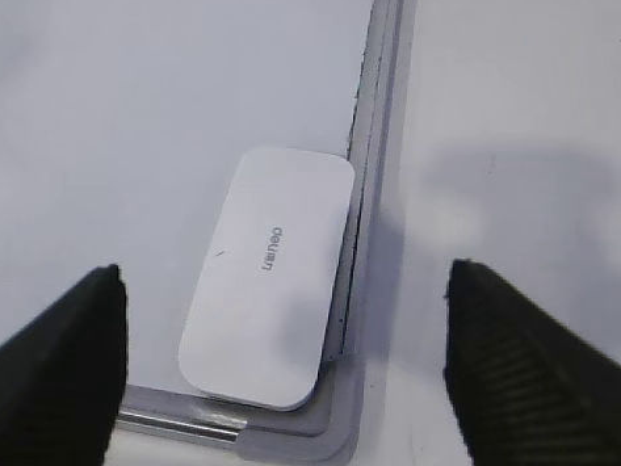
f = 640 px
(1) Looking at the eraser, how wide is it?
A) 36 mm
B) 67 mm
Solution: B
(2) How far away from the viewer does the eraser sit?
A) 325 mm
B) 211 mm
C) 499 mm
D) 767 mm
Solution: A
